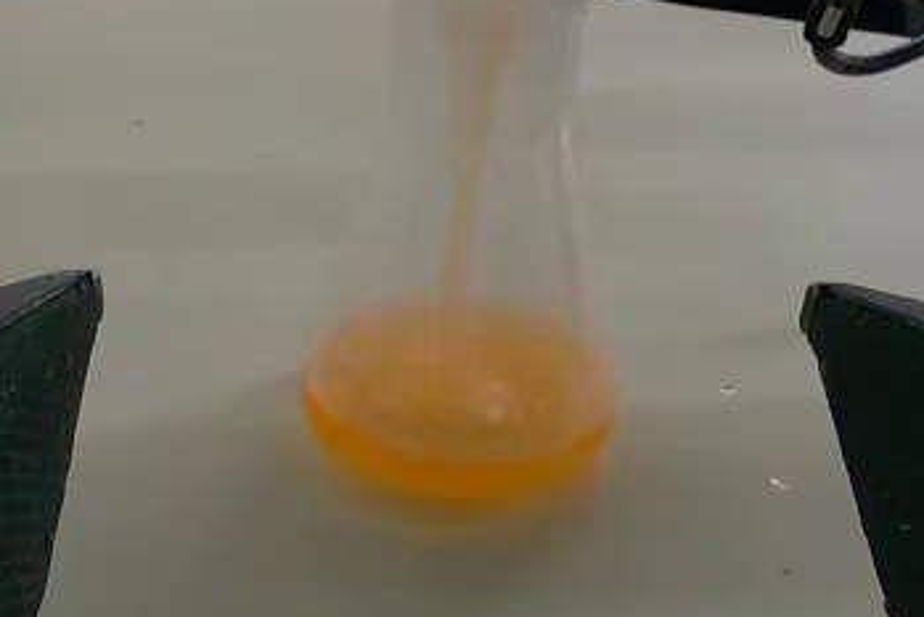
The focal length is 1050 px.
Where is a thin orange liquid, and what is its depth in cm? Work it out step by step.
Position in the image: (459, 419)
Edge pixels: (305, 403), (610, 403)
Size in pixels = 610 - 305 = 305 px
True size ≈ 8.1 cm
Depth = focal length × true size / size in pixels = 1050 × 8.1 / 305 = 27.9 cm
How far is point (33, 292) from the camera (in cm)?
8.9
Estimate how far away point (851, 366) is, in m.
0.09
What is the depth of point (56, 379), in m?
0.09
